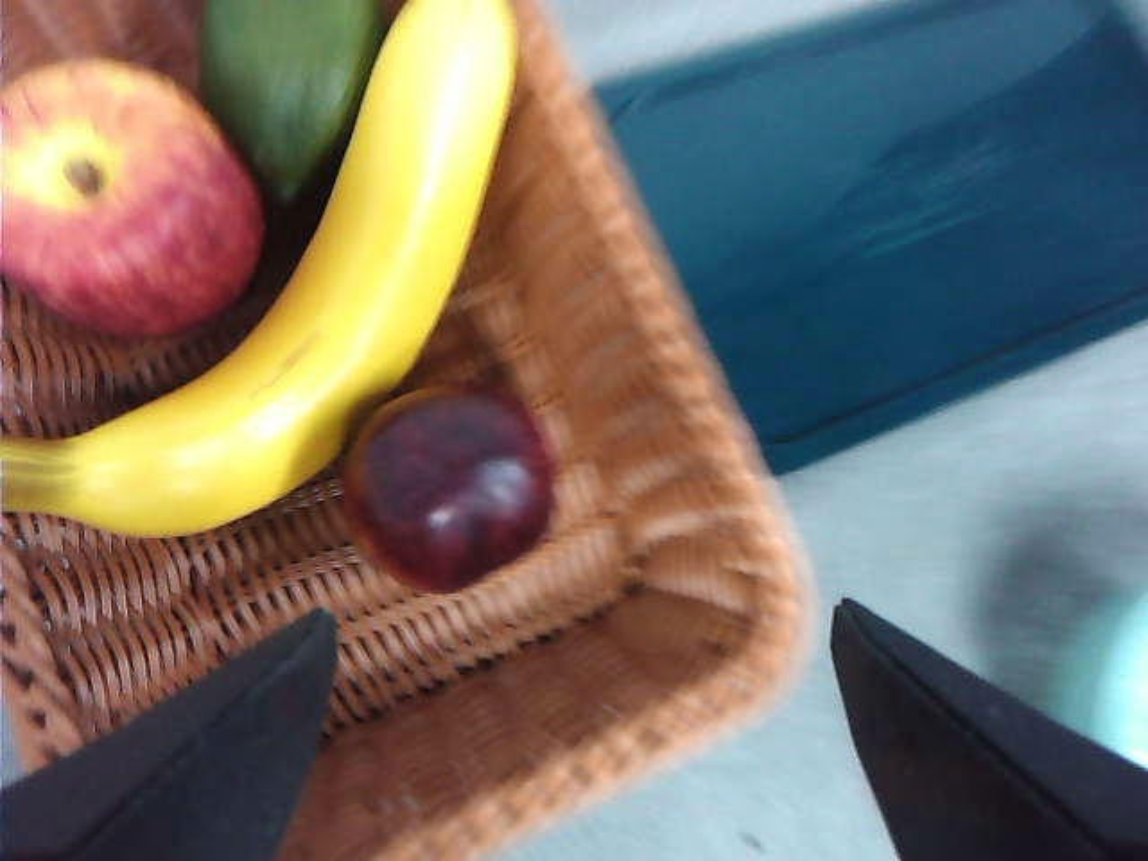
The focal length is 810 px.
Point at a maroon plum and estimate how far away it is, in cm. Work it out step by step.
Pixel: (451, 490)
Endpoints: (350, 530), (543, 440)
Size in the image = √((543 − 350)² + (530 − 440)²) = 213 px
Actual size ≈ 5.9 cm
Distance = focal length × actual size / size in the image = 810 × 5.9 / 213 = 22.4 cm
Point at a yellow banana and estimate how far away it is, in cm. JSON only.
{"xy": [343, 343], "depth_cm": 23.6}
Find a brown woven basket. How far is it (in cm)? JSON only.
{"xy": [664, 540], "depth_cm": 26.0}
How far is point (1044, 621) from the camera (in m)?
0.307
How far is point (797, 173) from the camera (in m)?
0.326
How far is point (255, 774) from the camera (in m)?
0.098
